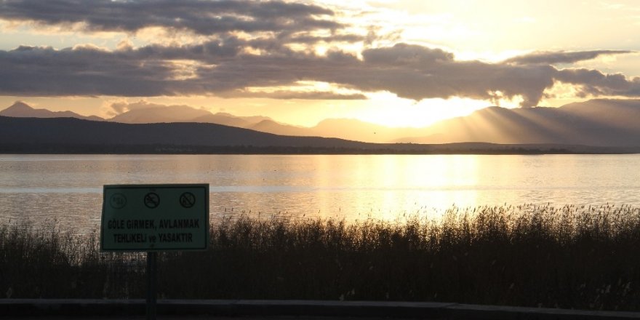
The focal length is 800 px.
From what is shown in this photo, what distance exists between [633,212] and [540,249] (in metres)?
10.7

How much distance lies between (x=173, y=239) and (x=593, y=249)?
11242mm

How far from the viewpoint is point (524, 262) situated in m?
15.4

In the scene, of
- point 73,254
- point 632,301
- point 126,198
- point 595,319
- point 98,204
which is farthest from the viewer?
point 98,204

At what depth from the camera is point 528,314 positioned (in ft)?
33.2

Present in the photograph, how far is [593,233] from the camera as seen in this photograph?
20547 millimetres

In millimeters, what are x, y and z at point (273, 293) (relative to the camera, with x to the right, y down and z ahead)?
(-754, 2144, 12867)

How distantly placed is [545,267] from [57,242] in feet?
39.8

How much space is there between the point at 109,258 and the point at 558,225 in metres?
12.4

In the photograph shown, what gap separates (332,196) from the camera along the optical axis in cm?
6700

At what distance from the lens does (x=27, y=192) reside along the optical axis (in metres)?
70.4

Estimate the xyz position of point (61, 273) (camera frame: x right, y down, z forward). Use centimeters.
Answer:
(-490, 214, 1518)

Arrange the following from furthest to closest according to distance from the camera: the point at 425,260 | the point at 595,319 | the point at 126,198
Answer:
1. the point at 425,260
2. the point at 595,319
3. the point at 126,198

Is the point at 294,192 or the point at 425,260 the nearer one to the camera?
the point at 425,260

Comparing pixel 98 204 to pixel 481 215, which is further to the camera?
pixel 98 204

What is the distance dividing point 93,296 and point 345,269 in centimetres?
432

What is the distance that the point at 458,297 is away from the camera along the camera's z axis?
1300 centimetres

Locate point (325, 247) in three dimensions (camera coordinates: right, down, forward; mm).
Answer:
(123, 1973, 18031)

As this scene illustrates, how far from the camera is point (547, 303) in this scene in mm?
12492

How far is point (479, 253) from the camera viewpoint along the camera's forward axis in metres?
16.1

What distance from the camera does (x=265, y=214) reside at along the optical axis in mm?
44594

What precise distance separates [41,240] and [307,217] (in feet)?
79.2

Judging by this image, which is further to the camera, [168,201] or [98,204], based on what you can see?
[98,204]
